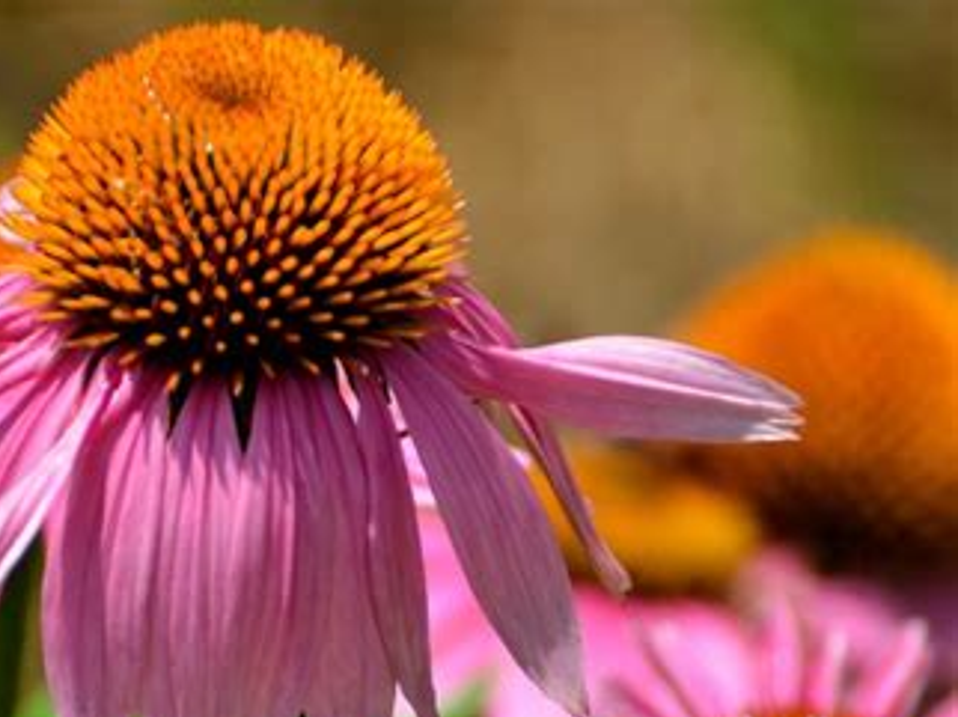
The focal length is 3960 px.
Based on this photo, what's the distance between the pink flower located at 239,418 and the orange spiky center cone located at 236,209? Reply in plain English.
The vector from the pink flower located at 239,418 to the orange spiky center cone located at 236,209 has a length of 1.6 cm.
Depth reading at the pink flower located at 239,418? Reply in plain English.
The pink flower located at 239,418 lies at roughly 31.4 cm from the camera.
Determine the distance from the spot at pixel 397,304 to the pink petal located at 495,528. Reply in plain English.
Taking depth into account, the spot at pixel 397,304 and the pink petal located at 495,528 are 2.1 cm apart.
